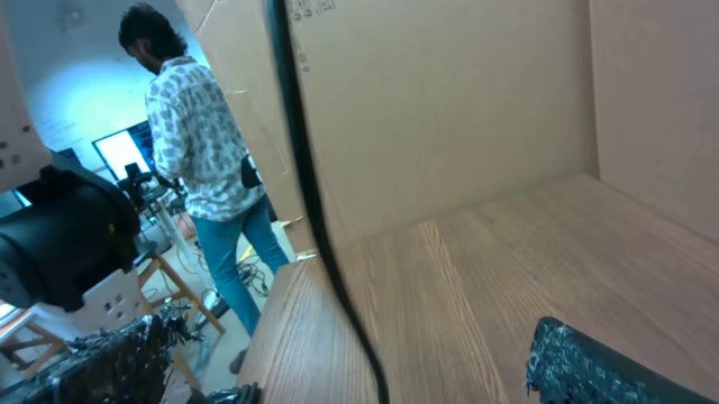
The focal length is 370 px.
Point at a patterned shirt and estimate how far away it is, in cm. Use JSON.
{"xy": [200, 150], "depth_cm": 154.2}
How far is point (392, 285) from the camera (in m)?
0.735
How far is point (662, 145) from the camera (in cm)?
60.5
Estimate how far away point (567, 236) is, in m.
0.685
